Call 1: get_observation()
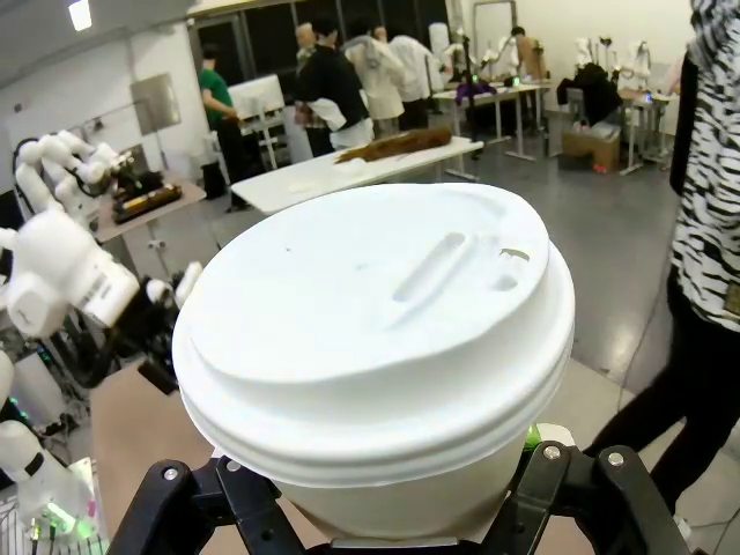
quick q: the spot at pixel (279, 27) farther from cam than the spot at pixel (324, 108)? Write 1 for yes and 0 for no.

1

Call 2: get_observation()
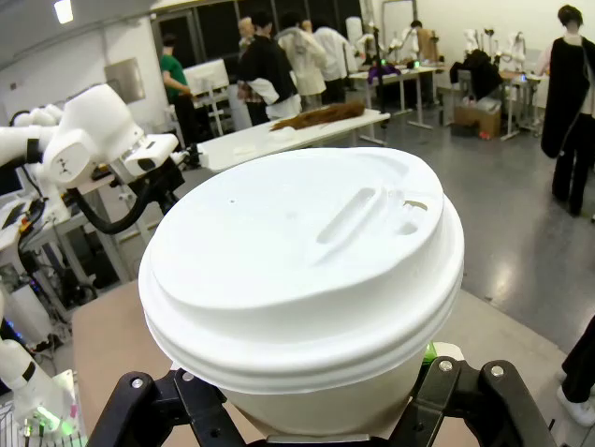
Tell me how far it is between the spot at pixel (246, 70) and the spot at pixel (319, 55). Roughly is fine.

1.0 meters

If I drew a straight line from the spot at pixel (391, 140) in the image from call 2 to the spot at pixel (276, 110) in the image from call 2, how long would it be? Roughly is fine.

1.8 meters

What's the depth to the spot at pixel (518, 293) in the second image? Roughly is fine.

1.7 meters

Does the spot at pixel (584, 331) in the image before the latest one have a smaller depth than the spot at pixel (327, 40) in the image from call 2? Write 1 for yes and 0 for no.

1

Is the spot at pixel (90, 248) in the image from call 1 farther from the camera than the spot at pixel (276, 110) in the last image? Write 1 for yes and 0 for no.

0

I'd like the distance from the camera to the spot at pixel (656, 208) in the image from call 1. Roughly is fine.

3.0 meters

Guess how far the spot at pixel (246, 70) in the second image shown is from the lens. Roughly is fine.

2.8 meters

